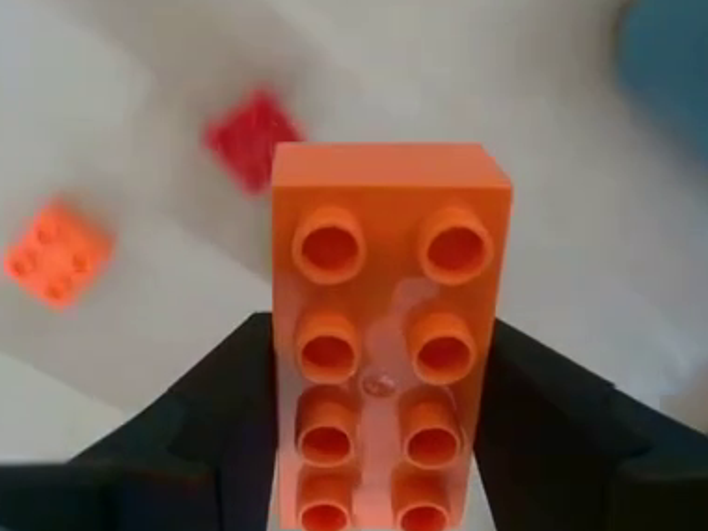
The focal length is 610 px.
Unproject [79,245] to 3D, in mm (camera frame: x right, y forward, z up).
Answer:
(-110, 231, 8)

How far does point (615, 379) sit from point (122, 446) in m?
0.326

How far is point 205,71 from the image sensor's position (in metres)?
0.231

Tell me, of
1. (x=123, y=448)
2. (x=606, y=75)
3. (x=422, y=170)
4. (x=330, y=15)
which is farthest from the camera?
(x=606, y=75)

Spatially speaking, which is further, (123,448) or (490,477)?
(490,477)

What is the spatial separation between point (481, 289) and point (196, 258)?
19.5 centimetres

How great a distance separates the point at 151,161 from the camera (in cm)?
23.9

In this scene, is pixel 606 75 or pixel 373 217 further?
pixel 606 75

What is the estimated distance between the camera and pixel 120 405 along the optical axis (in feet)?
0.904

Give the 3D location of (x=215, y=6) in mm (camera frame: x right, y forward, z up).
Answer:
(-53, 224, 99)

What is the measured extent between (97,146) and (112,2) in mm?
55

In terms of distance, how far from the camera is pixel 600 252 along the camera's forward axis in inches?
12.06

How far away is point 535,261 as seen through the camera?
299 millimetres

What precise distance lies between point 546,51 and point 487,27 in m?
0.030

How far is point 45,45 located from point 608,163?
0.812 feet

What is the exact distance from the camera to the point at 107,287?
0.832 feet

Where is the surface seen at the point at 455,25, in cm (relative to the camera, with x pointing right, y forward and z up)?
(4.1, 24.8, 9.9)

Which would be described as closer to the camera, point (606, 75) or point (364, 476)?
point (364, 476)

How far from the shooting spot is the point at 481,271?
80mm

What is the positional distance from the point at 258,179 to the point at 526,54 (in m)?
0.127

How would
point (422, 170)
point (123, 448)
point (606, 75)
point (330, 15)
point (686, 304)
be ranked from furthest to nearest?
point (686, 304) > point (606, 75) > point (330, 15) > point (422, 170) > point (123, 448)

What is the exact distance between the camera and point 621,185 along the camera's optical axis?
0.295 metres

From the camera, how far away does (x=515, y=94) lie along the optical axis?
10.46 inches
